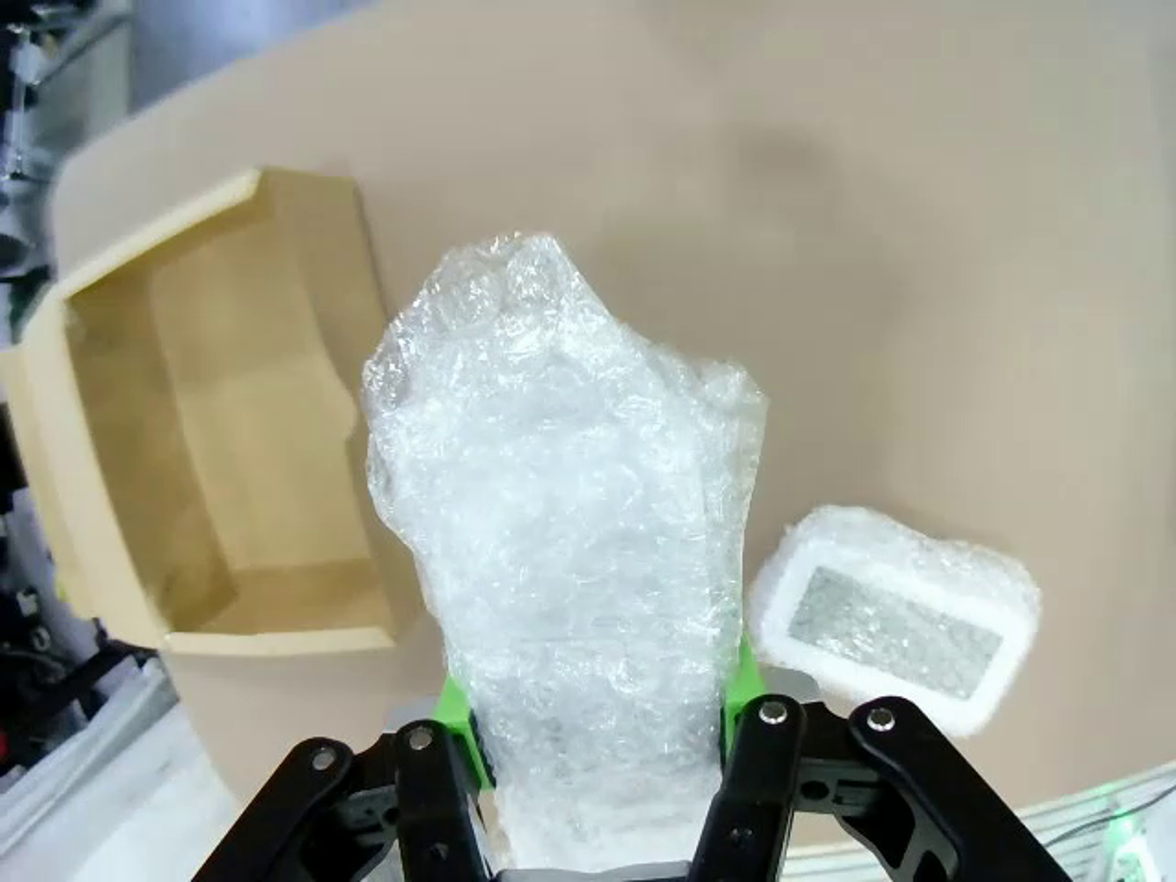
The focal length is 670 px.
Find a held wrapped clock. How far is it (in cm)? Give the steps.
Location: (561, 554)
Edges: (396, 533), (740, 575)
Apparent size = √((740 − 396)² + (575 − 533)²) = 347 px
Actual size ≈ 5.9 cm
Depth = focal length × actual size ÷ apparent size = 670 × 5.9 ÷ 347 = 11.4 cm
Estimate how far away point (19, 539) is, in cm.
166.6
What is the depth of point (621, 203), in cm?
32.6
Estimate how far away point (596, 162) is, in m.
0.322
